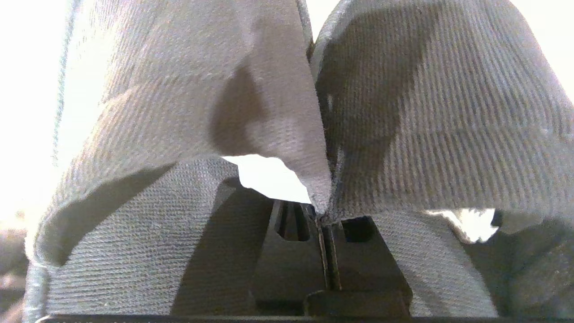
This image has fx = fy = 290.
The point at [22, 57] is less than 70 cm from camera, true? yes
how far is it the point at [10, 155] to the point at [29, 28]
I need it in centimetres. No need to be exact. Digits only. 20
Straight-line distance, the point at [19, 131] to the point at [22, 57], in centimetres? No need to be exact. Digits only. 11
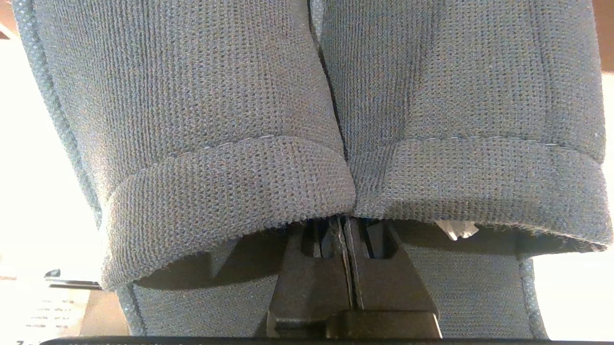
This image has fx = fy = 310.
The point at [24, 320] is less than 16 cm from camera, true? no
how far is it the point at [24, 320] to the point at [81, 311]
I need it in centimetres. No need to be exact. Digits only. 7
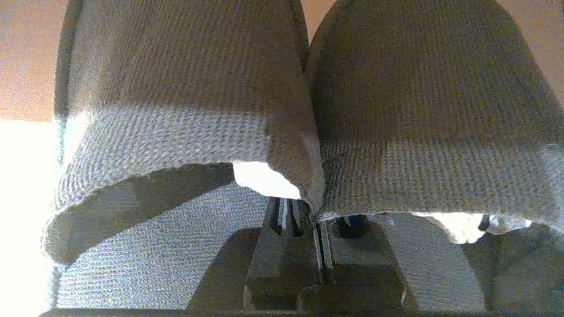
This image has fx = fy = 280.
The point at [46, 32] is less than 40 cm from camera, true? yes
